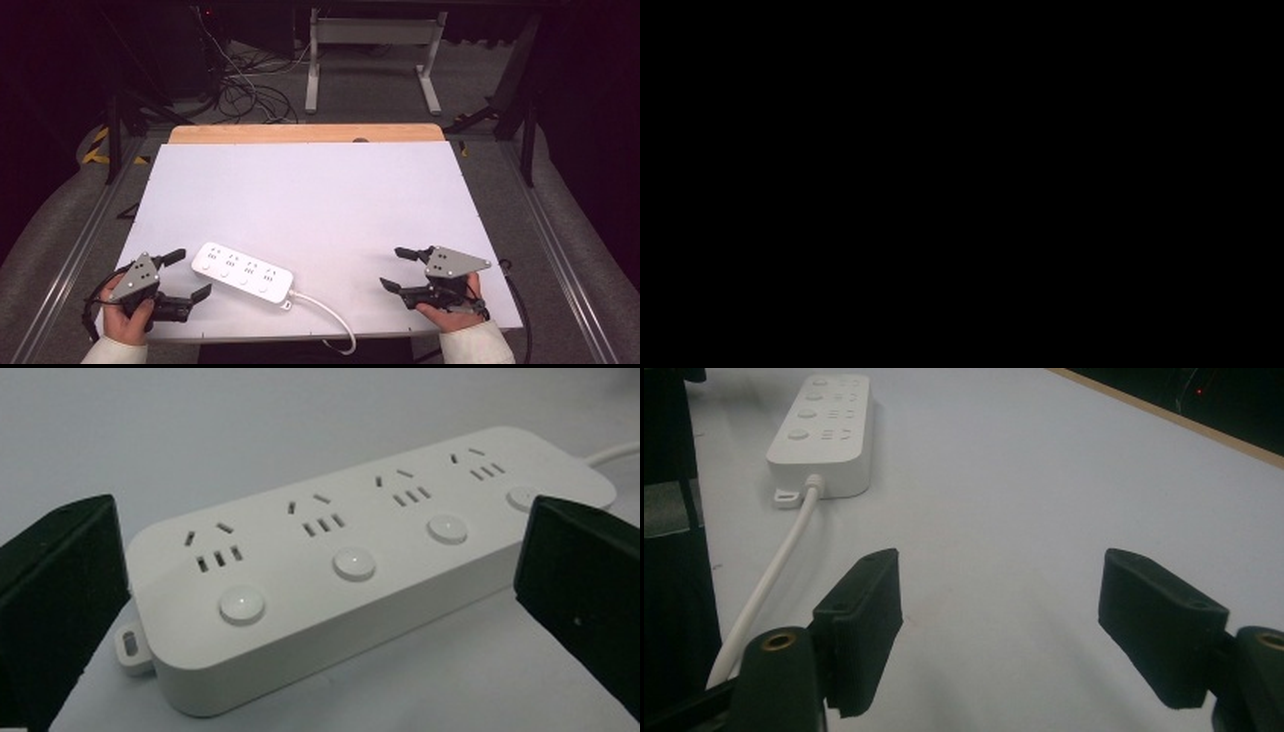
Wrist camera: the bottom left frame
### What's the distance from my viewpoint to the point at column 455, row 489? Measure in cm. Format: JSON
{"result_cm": 18.5}

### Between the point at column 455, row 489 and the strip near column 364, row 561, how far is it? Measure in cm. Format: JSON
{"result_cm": 6.1}

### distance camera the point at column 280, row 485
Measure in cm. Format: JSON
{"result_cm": 22.9}

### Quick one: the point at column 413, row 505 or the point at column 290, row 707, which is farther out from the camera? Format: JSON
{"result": "point at column 413, row 505"}

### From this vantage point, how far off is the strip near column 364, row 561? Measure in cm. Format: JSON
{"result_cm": 15.2}

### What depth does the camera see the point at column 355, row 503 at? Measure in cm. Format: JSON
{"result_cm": 17.5}

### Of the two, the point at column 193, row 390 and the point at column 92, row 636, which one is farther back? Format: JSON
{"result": "point at column 193, row 390"}

